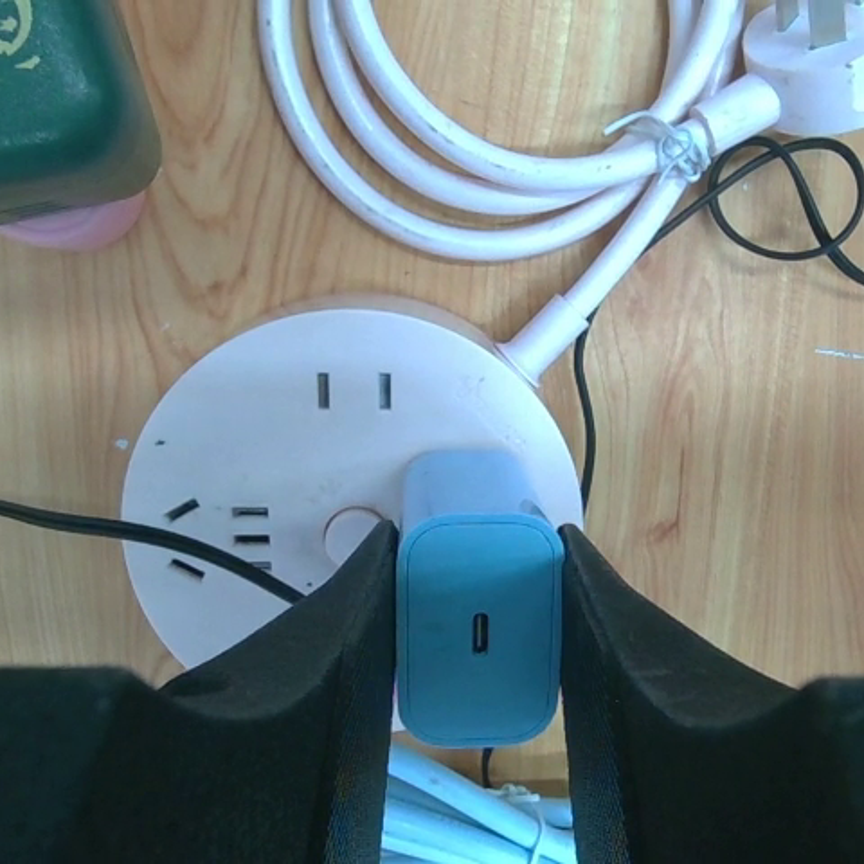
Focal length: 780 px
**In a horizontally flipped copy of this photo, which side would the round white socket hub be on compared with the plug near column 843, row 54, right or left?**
Right

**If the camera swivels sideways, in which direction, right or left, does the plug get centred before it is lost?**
Right

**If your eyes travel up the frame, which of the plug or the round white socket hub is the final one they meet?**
The plug

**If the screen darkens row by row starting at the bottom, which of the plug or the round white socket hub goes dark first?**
The round white socket hub

